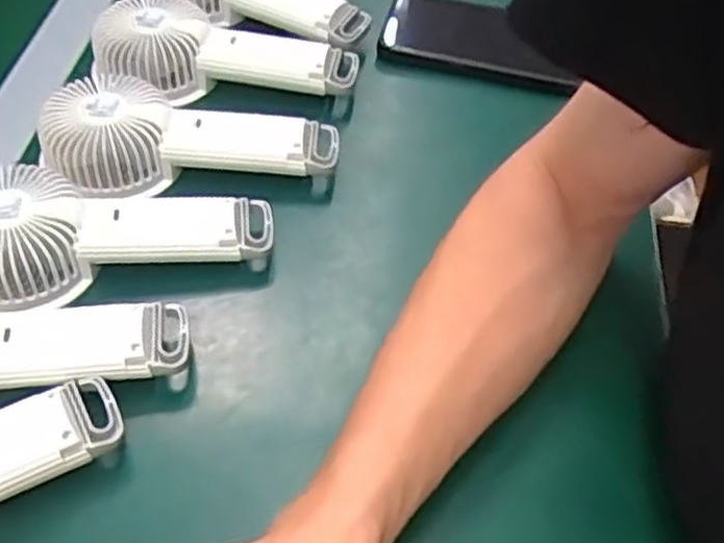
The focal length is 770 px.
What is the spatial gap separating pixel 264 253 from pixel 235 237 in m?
0.021

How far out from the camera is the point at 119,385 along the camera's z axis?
37.1 cm

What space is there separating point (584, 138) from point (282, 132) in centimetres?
19.8

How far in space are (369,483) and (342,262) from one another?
0.556 ft

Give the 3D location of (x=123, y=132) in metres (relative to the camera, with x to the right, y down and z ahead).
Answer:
(-0.140, -0.082, 0.446)

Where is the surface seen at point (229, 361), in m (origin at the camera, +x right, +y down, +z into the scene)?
(-0.069, 0.047, 0.397)

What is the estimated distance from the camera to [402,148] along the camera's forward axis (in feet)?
1.690

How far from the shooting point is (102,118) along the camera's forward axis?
44.3 cm

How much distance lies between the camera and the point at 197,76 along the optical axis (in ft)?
1.672

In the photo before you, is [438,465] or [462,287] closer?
[438,465]

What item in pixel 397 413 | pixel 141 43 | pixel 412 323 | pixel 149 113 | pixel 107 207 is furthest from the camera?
pixel 141 43

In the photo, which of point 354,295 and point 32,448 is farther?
point 354,295

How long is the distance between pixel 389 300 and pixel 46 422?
0.629ft

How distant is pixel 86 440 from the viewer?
0.334 metres

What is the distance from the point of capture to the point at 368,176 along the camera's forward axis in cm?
49.5

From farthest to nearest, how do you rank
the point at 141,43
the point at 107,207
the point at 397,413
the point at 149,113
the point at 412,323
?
the point at 141,43 → the point at 149,113 → the point at 107,207 → the point at 412,323 → the point at 397,413

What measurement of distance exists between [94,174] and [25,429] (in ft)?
0.537

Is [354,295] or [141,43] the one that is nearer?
[354,295]

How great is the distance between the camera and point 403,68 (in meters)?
0.557

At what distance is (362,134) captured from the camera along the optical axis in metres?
0.514

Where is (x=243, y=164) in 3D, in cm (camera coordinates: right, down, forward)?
(-7.2, -6.5, 46.0)

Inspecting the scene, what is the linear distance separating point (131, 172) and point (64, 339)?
12.9 cm

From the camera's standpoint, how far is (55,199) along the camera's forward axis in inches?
15.73
